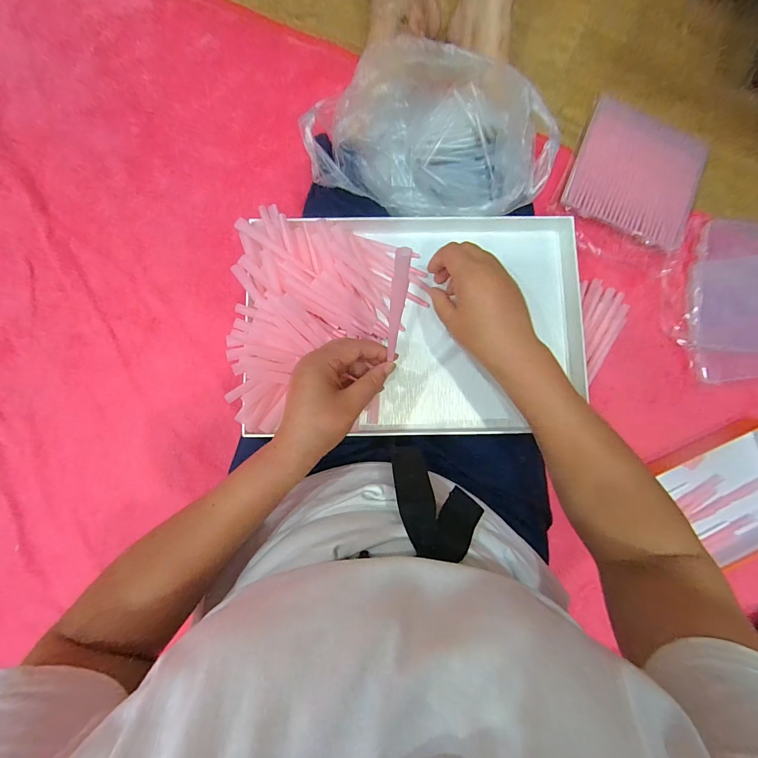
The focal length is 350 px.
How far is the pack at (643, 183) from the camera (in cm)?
57.8
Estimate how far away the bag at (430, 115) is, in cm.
43.8
